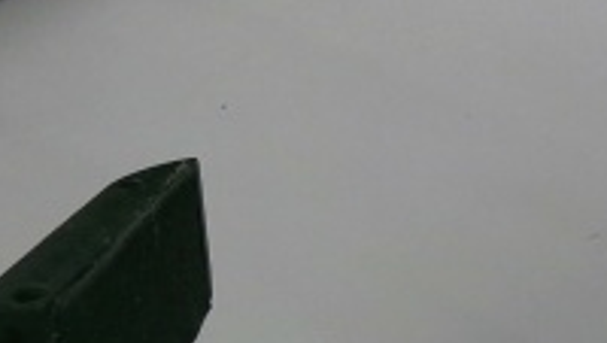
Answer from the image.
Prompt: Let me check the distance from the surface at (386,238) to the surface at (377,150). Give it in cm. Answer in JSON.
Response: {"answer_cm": 5.3}

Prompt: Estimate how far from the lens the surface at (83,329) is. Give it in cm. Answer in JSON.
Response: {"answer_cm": 7.2}

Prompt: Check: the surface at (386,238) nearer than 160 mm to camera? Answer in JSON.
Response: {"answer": false}

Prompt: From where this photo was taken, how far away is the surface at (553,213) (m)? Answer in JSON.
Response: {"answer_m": 0.263}

